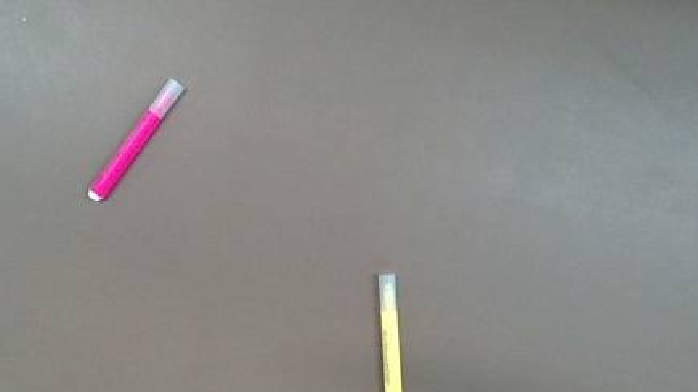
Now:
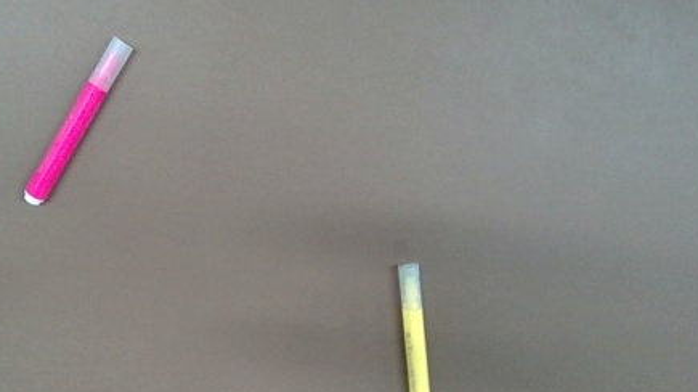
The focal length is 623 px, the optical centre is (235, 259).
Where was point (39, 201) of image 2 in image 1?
[99, 198]
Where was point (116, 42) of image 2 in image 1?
[172, 82]
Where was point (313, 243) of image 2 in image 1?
[311, 249]
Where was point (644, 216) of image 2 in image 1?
[578, 249]
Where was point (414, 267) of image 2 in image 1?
[392, 276]
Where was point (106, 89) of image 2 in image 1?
[161, 116]
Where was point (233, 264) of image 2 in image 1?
[246, 261]
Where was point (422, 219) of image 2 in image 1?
[399, 237]
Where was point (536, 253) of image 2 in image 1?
[491, 272]
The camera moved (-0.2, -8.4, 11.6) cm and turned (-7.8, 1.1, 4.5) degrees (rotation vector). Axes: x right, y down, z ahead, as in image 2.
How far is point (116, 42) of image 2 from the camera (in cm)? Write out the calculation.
Match in image 1: (172, 82)
Lens distortion: small
Without the rotation = (172, 82) rotated by (7.8, -1.1, -4.5) degrees = (139, -8)
Parallax in y = -8 - 42 = -50 px
Pixels from centre = -8 - 259 = -267 px
Depth = (focal length · move down - pixels from centre · move ahead) / parallax = (623 · (-8.4) - (-267) · 11.6) / (-50) = (-5233.2 - (-3097.2)) / (-50) = -2136 / (-50) = 42.7 cm
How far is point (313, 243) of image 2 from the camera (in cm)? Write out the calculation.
Match in image 1: (311, 249)
Lens distortion: small
Without the rotation = (311, 249) rotated by (7.8, -1.1, -4.5) degrees = (295, 158)
Parallax in y = 158 - 243 = -85 px
Pixels from centre = 158 - 259 = -101 px
Depth = (focal length · move down - pixels from centre · move ahead) / parallax = (623 · (-8.4) - (-101) · 11.6) / (-85) = (-5233.2 - (-1171.6)) / (-85) = -4061.6 / (-85) = 47.8 cm
